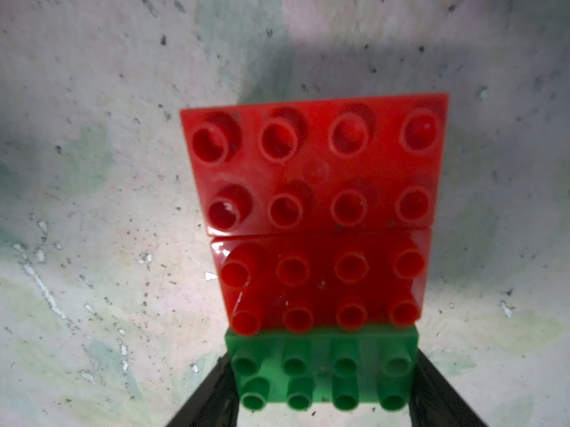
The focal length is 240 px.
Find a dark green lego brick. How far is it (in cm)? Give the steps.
Pixel: (338, 367)
Edge pixels: (232, 367), (414, 367)
Size in pixels = 414 - 232 = 182 px
True size ≈ 5.8 cm
Depth = focal length * true size / size in pixels = 240 * 5.8 / 182 = 7.6 cm
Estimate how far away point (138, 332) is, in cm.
13.1
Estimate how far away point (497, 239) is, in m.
0.109
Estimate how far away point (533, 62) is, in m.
0.085
